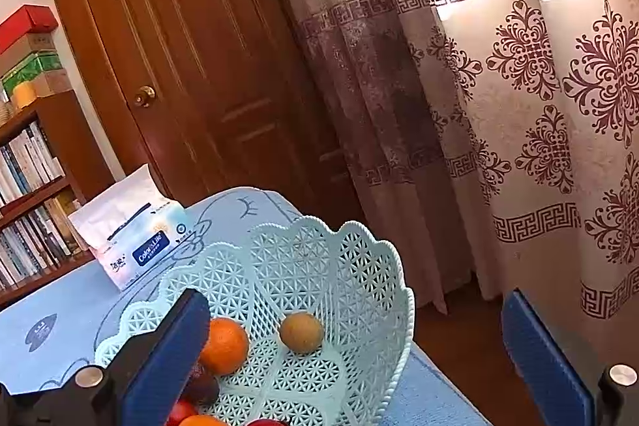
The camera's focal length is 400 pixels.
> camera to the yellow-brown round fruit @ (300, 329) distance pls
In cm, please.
The yellow-brown round fruit @ (300, 329) is at a depth of 23.0 centimeters.
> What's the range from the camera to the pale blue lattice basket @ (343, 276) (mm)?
Along the camera's viewing axis, the pale blue lattice basket @ (343, 276) is 253 millimeters out.
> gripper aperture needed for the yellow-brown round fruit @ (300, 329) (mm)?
The true width of the yellow-brown round fruit @ (300, 329) is 27 millimeters.
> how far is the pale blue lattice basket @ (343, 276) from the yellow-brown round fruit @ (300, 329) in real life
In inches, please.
The vector from the yellow-brown round fruit @ (300, 329) to the pale blue lattice basket @ (343, 276) has a length of 1.8 inches.
